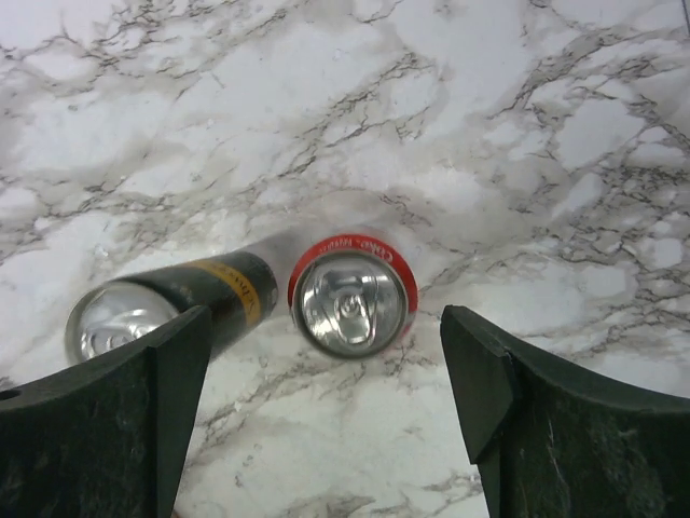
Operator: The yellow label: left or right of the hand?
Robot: I'm going with left.
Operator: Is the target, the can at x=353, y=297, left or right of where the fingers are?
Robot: My answer: right.
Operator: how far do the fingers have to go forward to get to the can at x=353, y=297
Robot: Looks like 3.2 centimeters.
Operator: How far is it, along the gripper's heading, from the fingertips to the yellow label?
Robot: Approximately 6.4 centimeters.
